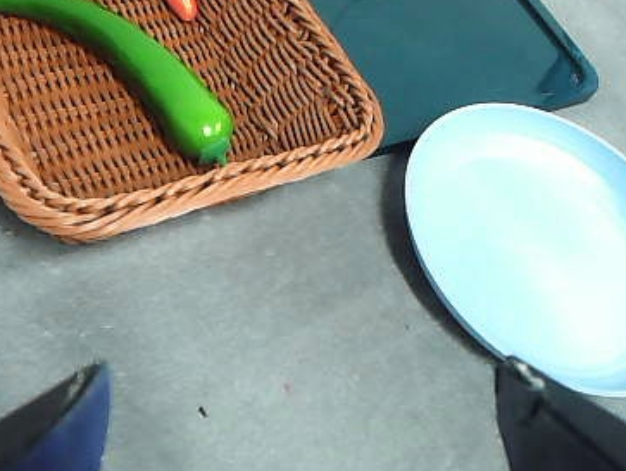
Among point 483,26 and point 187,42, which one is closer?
point 187,42

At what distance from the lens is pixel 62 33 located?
1.394 feet

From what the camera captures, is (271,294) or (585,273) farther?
(585,273)

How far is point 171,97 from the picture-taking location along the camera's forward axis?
385 millimetres

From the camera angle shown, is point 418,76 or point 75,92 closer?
point 75,92

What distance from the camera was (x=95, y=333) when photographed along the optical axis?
1.152 feet

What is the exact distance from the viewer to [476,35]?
0.564 meters

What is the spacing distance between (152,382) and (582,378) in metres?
0.227

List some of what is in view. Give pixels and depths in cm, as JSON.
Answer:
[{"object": "pepper", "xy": [152, 75], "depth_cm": 39.0}, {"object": "tray", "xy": [447, 26], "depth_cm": 55.8}]

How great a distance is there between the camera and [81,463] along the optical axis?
0.375 feet

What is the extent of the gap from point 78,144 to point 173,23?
0.110m

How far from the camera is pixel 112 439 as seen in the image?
0.329m

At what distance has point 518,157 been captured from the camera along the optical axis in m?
0.503

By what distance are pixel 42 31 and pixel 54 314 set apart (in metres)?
0.165

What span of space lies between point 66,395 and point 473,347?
327 millimetres

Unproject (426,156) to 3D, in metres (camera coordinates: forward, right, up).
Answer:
(0.458, 0.067, 0.047)

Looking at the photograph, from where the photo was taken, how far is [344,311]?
401mm

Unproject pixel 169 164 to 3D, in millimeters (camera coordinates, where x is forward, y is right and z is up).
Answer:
(400, -73, 36)
